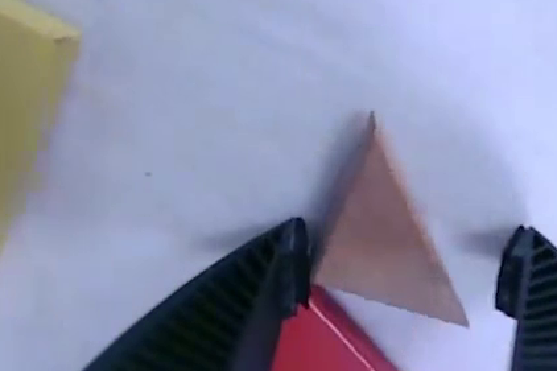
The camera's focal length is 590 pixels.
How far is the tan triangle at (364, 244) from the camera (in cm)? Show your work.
True span ≈ 2.5 cm
Opposite edges: (313, 268), (420, 219)
Span in the image = sqrt((420 - 313)^2 + (268 - 219)^2) = 118 px
Depth = focal length * true span / span in the image = 590 * 2.5 / 118 = 12.5 cm
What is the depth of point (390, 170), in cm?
11.8
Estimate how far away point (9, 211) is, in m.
0.117
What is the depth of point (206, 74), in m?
0.112
